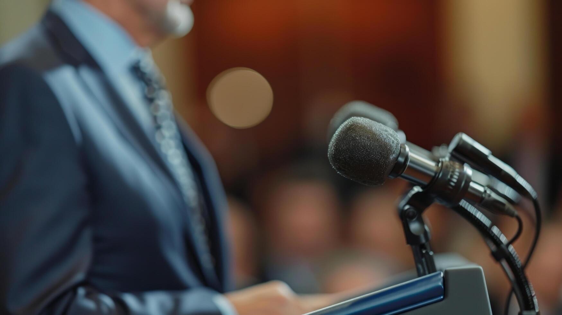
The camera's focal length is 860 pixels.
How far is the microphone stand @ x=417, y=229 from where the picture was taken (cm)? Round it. 78 cm
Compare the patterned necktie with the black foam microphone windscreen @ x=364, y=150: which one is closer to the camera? the black foam microphone windscreen
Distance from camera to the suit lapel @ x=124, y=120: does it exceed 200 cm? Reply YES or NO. NO
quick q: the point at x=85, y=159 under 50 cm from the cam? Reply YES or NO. NO
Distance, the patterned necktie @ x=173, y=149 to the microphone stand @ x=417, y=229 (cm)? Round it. 48 cm
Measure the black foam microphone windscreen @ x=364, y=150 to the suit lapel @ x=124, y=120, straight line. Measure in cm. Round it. 41 cm
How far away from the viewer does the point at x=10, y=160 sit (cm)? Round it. 89 cm
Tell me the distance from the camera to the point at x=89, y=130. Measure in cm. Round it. 97 cm
